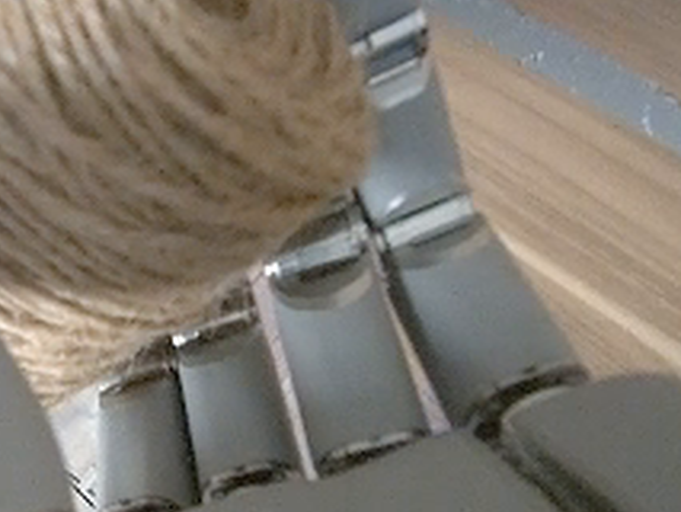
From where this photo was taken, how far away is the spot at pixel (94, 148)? 3.0 inches
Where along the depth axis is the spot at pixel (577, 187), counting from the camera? 13.6 inches
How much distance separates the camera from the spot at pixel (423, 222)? 4.6 inches
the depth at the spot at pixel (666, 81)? 11.6 inches
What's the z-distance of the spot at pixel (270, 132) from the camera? 3.4 inches
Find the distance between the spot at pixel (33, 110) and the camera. 2.9 inches
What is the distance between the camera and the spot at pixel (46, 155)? 2.9 inches
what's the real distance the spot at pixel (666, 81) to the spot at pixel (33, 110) 10.3 inches
